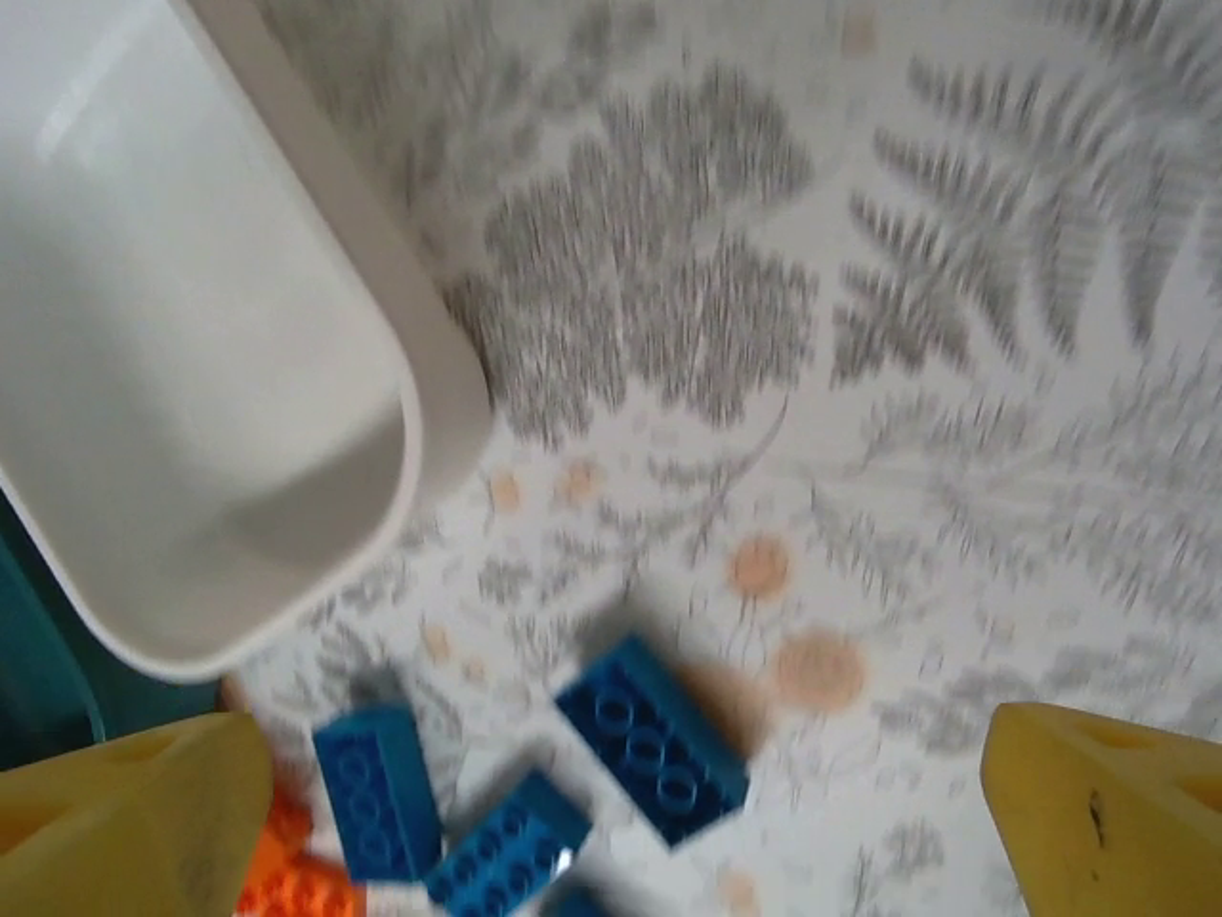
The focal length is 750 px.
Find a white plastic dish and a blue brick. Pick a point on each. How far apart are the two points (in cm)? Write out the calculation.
White plastic dish: at (243, 383), depth ~ 29.4 cm
Blue brick: at (371, 759), depth ~ 27.9 cm
Gap in the image plane ~ 15.4 cm
Depth gap = 29.4 - 27.9 = 1.5 cm
Total distance = sqrt(gap in the image plane**2 + depth gap**2) = sqrt(15.4**2 + 1.5**2) = 15.5 cm
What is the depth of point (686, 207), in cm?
23.2
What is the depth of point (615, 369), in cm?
24.8
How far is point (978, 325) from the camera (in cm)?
21.1
